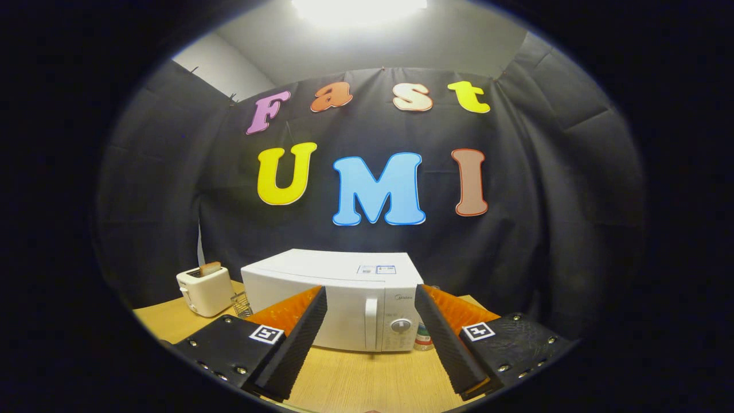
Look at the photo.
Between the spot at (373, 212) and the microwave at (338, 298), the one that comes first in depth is the microwave at (338, 298).
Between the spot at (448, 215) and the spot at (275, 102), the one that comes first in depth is the spot at (448, 215).
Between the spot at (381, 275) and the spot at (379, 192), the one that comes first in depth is the spot at (381, 275).
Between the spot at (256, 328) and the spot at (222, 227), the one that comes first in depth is the spot at (256, 328).
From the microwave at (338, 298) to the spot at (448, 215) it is 49.9 centimeters.
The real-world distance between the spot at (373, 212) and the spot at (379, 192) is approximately 8.6 centimeters.
